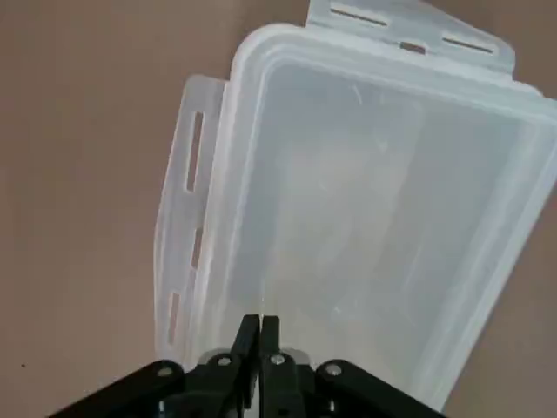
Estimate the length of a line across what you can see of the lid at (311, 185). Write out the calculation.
True size: about 31.0 cm
Edge pixels: (169, 161), (534, 223)
Size in pixels = sqrt((534 - 169)^2 + (223 - 161)^2) = 370 px
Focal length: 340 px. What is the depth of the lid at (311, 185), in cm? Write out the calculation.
Depth = focal length * true size / size in pixels = 340 * 31.0 / 370 = 28.5 cm
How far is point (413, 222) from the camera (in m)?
0.286
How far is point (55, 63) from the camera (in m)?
0.239
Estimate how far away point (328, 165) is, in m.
0.265
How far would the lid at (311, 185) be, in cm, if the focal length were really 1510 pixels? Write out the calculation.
Depth = focal length * true size / size in pixels = 1510 * 31.0 / 370 = 126.5 cm
